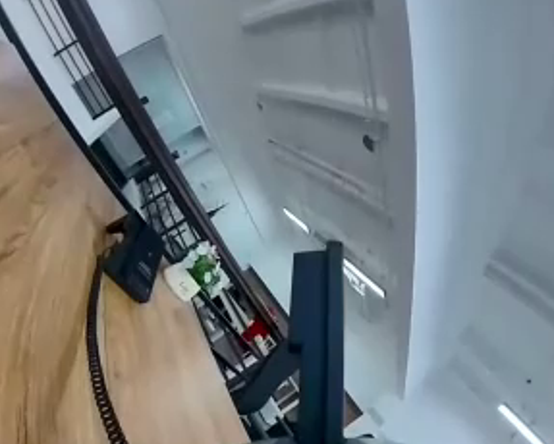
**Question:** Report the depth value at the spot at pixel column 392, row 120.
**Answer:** 1.61 m

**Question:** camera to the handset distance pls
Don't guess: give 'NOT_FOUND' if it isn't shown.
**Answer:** 0.60 m

